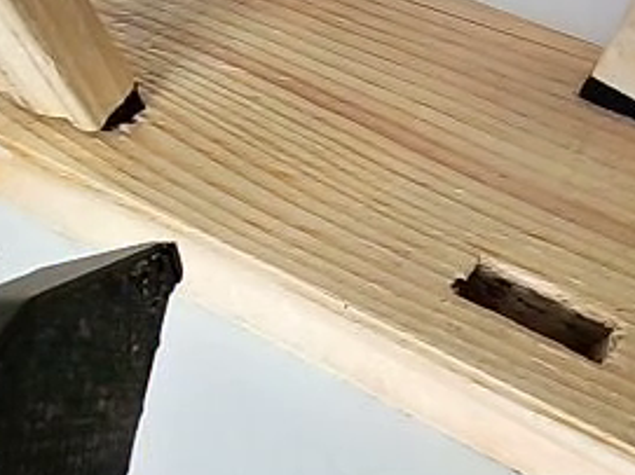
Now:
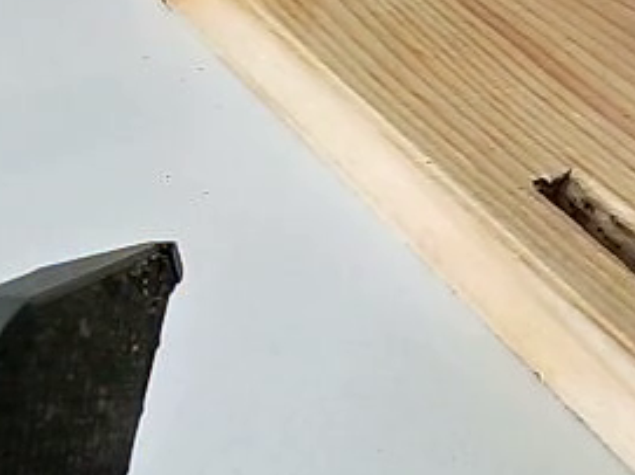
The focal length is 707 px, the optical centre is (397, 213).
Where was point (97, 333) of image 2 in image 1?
on the gripper
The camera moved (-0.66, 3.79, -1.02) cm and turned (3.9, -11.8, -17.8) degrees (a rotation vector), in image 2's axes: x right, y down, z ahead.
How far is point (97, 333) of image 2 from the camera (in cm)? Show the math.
Same point in image 1: it moves with the camera, so can't triangulate
Depth by eye ≈ 7.9 cm
